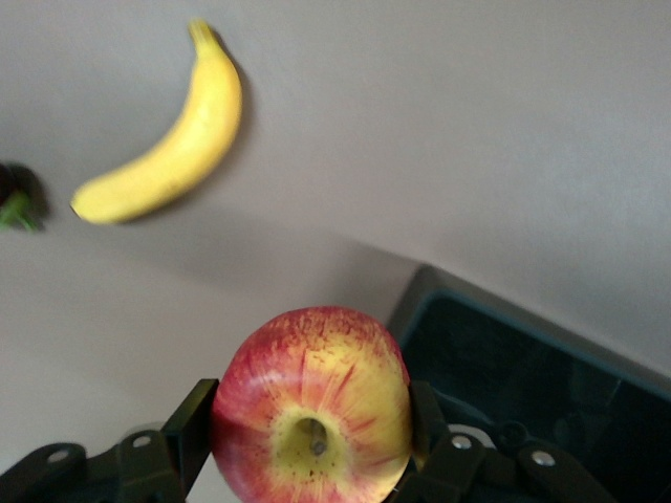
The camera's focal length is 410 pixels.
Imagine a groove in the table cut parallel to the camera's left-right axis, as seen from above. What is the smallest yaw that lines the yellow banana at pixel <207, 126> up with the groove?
~52°
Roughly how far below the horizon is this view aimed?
~76°
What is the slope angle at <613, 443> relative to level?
~1°
